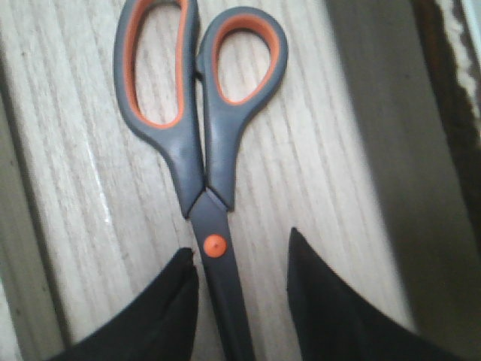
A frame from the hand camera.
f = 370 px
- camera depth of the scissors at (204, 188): 164 mm
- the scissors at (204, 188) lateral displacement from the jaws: 18 mm to the left
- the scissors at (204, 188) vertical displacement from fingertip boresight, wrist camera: 6 mm up
